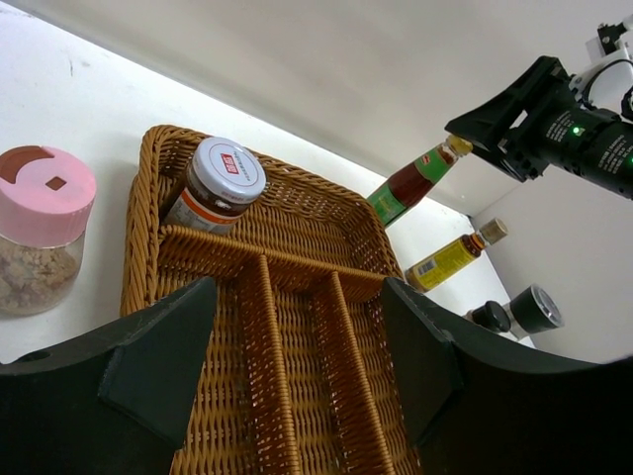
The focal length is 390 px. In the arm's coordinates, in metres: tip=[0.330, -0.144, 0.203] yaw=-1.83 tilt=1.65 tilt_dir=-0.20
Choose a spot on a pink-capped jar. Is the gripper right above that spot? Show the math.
Pink-capped jar: pixel (45, 183)
Where the gripper would land: (139, 425)
Offset right in the picture ≈ -0.108 m
Offset up in the picture ≈ 0.071 m
Picture right, in the arm's axes = (cos(yaw), sin(yaw)) = (cos(-1.83), sin(-1.83)) = (-0.256, -0.967)
Picture up, in the arm's axes = (-sin(yaw), cos(yaw)) = (0.967, -0.256)
Move = offset right × picture right + offset up × picture up = -0.108 × (-0.256, -0.967) + 0.071 × (0.967, -0.256) = (0.096, 0.086) m
Target = tip + move = (0.330, -0.144) + (0.096, 0.086) = (0.426, -0.058) m
Length of the move = √(0.096² + 0.086²) = 0.129 m
Lined up (within 0.02 m)? 0.129 ≥ 0.02, so no
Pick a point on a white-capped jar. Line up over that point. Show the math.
White-capped jar: pixel (225, 170)
Where the gripper would land: (139, 425)
Offset right in the picture ≈ -0.017 m, ignoring height (the point only appears right of the landing spot because of the viewpoint)
Offset up in the picture ≈ 0.157 m
Picture right, in the arm's axes = (cos(yaw), sin(yaw)) = (cos(-1.83), sin(-1.83)) = (-0.256, -0.967)
Picture up, in the arm's axes = (-sin(yaw), cos(yaw)) = (0.967, -0.256)
Move = offset right × picture right + offset up × picture up = -0.017 × (-0.256, -0.967) + 0.157 × (0.967, -0.256) = (0.156, -0.024) m
Target = tip + move = (0.330, -0.144) + (0.156, -0.024) = (0.486, -0.168) m
Length of the move = √(0.156² + (-0.024)²) = 0.158 m
Lined up already (within 0.02 m)? 0.158 ≥ 0.02, so no
